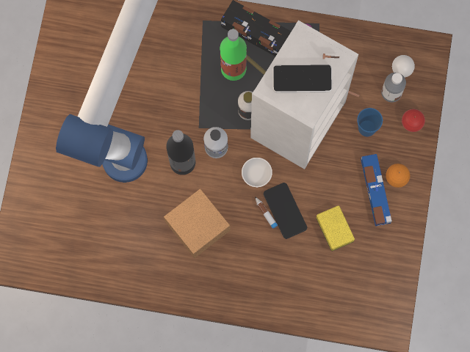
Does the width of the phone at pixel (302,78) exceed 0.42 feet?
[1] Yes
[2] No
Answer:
2
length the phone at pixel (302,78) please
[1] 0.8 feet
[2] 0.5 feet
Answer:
2
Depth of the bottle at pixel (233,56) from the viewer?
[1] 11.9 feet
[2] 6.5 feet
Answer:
1
